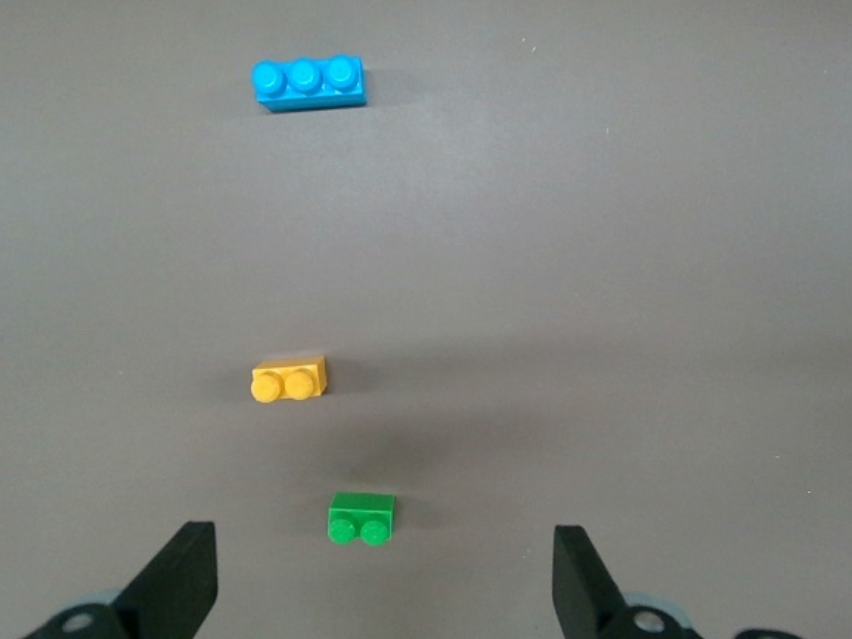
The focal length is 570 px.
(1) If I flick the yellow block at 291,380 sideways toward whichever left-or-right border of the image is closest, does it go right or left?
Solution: left
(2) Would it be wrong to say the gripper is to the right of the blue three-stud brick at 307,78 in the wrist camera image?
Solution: no
